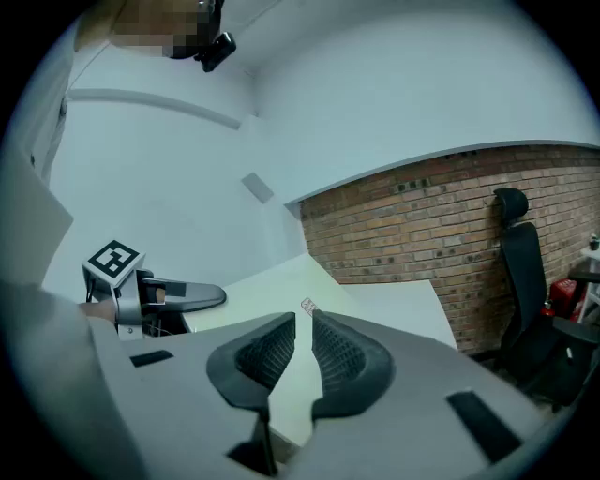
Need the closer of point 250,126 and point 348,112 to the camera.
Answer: Should be point 348,112.
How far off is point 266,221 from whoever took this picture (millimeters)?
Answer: 1085 mm from the camera.
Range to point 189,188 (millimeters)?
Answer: 682 mm, roughly.
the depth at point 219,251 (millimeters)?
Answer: 773 mm, roughly.
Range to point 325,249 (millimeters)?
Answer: Roughly 1111 mm.
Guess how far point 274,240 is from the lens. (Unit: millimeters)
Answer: Roughly 1048 mm.
